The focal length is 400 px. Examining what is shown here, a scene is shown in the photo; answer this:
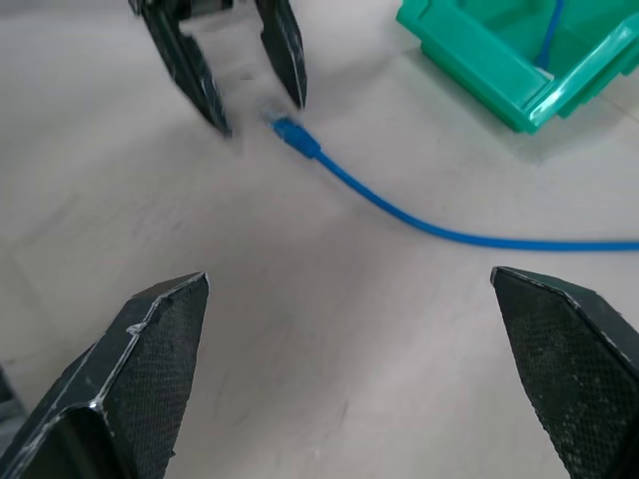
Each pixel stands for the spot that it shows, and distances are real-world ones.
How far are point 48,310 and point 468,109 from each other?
0.264 meters

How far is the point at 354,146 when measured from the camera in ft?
0.759

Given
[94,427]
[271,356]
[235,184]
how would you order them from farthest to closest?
[235,184] > [271,356] > [94,427]

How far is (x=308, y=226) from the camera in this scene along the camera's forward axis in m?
0.202

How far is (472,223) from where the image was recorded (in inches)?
8.48

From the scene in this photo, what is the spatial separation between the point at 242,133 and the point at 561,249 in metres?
0.189

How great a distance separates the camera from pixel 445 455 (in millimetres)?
156

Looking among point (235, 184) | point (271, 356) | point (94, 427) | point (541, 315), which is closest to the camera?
point (94, 427)

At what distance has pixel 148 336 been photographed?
0.069 m

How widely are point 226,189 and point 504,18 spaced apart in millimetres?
250

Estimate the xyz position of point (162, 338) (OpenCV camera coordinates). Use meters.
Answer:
(-0.029, 0.019, 0.074)

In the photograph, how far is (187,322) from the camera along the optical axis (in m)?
0.087

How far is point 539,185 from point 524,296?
0.179 m

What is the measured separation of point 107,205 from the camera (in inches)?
7.68

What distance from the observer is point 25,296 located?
170 mm

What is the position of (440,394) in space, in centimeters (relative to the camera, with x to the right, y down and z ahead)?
(5.5, 6.7, 16.9)

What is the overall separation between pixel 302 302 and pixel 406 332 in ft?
0.165

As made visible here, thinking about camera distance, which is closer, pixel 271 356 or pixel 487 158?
pixel 271 356

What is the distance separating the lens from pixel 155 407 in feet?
0.229

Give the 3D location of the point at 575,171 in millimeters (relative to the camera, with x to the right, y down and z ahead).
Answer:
(164, -43, 244)

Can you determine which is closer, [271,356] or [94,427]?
[94,427]

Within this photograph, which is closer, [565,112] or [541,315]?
[541,315]

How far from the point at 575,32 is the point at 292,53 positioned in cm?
23.3
